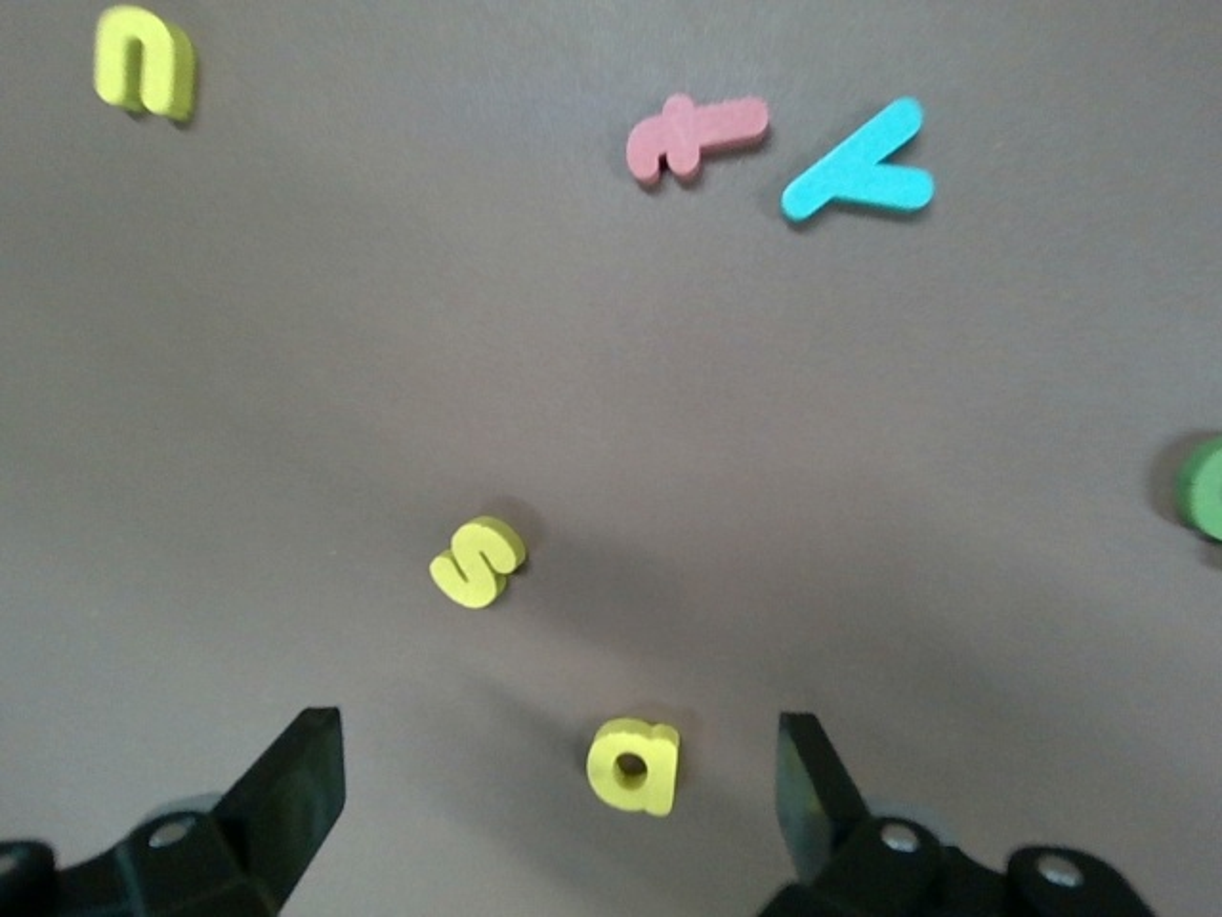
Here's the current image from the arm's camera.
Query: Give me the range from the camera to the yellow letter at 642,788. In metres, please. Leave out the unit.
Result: 0.205
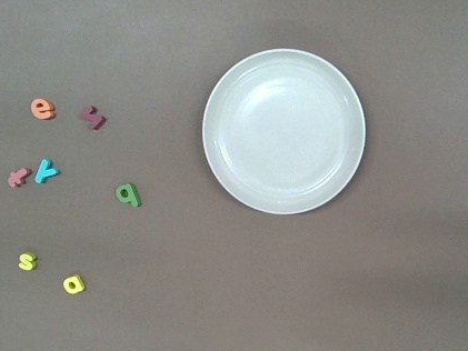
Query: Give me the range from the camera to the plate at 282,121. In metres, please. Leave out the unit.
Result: 0.540
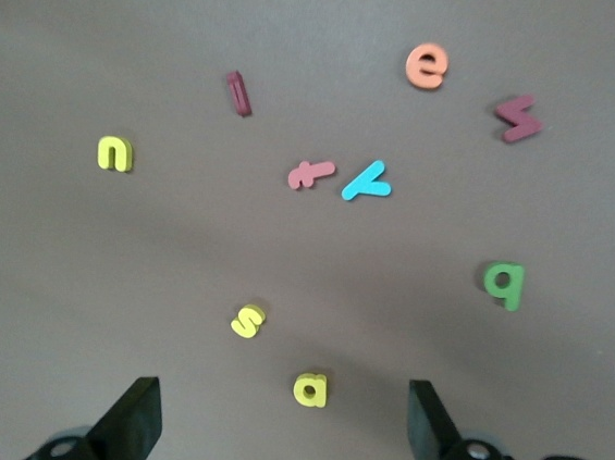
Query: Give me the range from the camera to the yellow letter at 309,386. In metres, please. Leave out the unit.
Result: 0.332
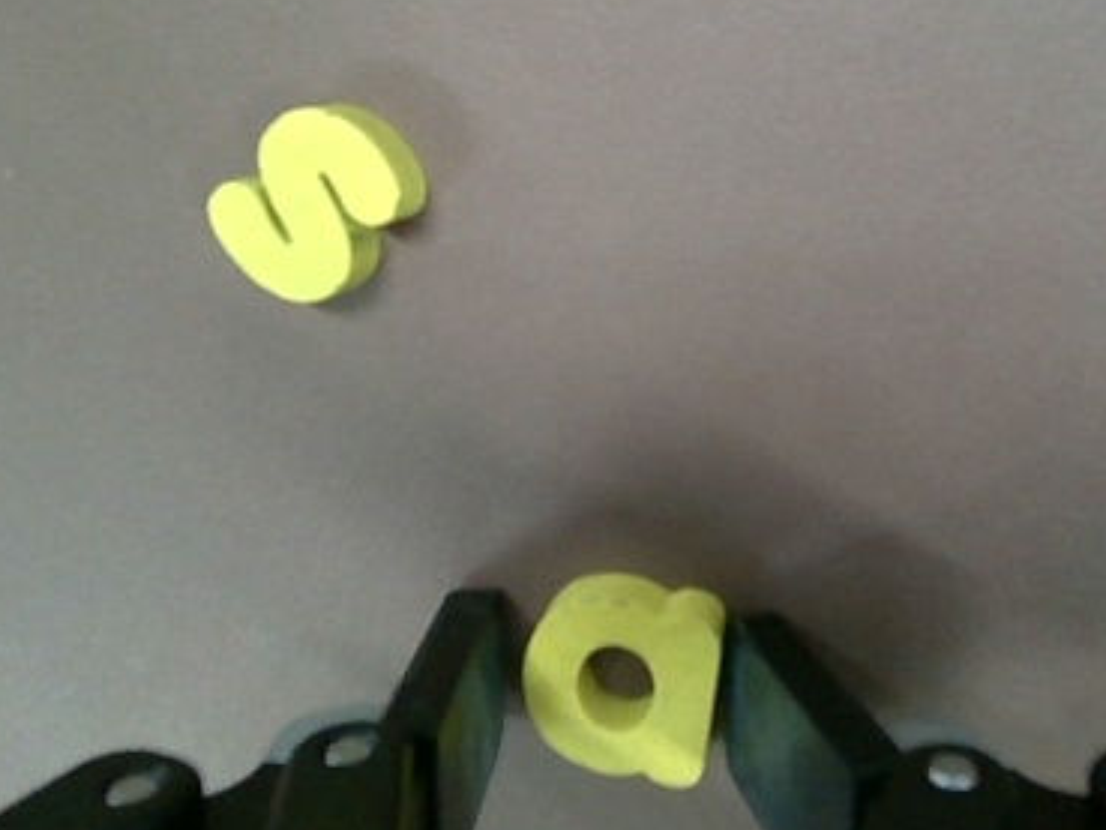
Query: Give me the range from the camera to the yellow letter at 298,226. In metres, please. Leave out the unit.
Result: 0.142
